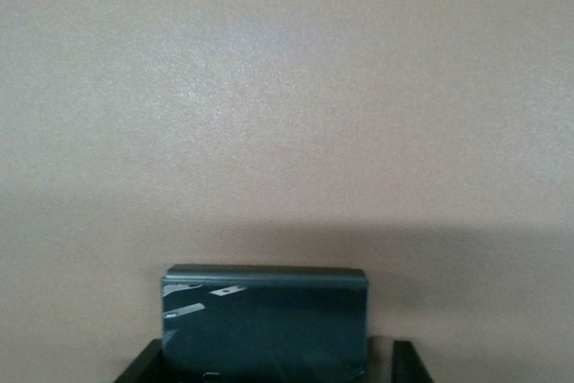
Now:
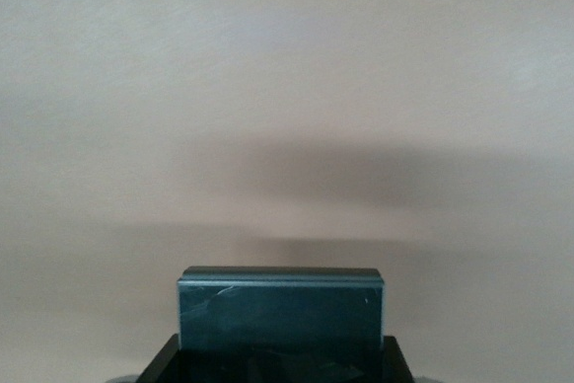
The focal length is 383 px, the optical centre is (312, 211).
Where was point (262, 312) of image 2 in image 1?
moved
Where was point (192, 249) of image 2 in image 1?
[375, 235]
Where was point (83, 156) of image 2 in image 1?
[234, 101]
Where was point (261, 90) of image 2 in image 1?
[480, 3]
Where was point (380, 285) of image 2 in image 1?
moved
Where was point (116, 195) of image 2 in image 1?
[274, 156]
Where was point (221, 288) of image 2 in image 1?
moved
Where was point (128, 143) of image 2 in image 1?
[297, 81]
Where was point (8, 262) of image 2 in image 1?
[117, 257]
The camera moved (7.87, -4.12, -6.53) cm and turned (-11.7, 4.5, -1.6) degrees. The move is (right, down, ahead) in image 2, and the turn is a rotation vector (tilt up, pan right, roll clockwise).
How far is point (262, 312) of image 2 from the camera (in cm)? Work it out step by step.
Same point in image 1: it moved, so can't triangulate
Depth ≈ 13.1 cm
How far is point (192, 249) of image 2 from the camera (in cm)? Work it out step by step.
Same point in image 1: (375, 235)
Lens distortion: small
Without the rotation = (375, 235) rotated by (11.7, -4.5, 1.6) degrees = (345, 158)
Shift in x = 345 - 192 = 153 px
Pixels from centre = 345 - 312 = 33 px
Depth = (focal length · move right - pixels from centre · move ahead) / shift = (383 · 7.87 - 33 · (-6.53)) / 153 = (3014.21 - (-215.49)) / 153 = 3229.7 / 153 = 21.1 cm
